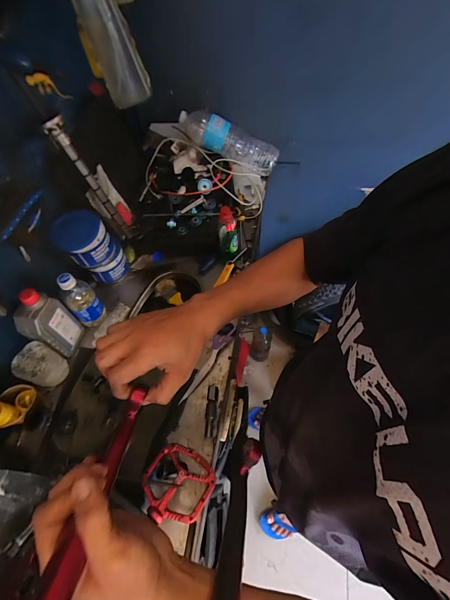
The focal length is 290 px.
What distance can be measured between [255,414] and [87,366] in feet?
3.05

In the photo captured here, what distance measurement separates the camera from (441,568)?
0.18 m

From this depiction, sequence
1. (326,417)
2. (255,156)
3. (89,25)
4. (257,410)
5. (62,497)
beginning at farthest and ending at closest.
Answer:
(257,410), (255,156), (89,25), (326,417), (62,497)

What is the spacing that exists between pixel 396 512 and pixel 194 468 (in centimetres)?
41.2

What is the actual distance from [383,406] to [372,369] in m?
0.03

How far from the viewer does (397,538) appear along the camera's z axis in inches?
8.23

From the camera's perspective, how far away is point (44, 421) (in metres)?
0.52

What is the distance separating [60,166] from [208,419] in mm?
579

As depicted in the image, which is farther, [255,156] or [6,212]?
[255,156]

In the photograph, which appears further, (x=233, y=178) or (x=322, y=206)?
(x=322, y=206)

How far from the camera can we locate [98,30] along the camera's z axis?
364 mm

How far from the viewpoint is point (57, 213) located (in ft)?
1.98

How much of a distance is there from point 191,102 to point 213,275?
52.0 centimetres

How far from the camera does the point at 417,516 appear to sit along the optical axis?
187 mm

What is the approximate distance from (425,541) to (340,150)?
1005mm

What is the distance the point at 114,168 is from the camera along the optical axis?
0.87 m

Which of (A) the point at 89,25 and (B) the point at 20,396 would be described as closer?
(A) the point at 89,25

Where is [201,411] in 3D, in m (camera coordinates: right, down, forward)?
(-0.047, 0.224, 0.577)

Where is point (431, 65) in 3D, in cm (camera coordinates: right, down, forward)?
(60.8, -69.0, 85.0)

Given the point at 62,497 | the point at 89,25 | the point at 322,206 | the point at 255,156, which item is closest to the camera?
the point at 62,497

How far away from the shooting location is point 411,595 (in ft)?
0.72

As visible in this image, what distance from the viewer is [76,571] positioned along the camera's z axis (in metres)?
0.21

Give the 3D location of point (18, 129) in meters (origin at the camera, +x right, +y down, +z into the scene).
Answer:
(-0.343, -0.283, 0.479)
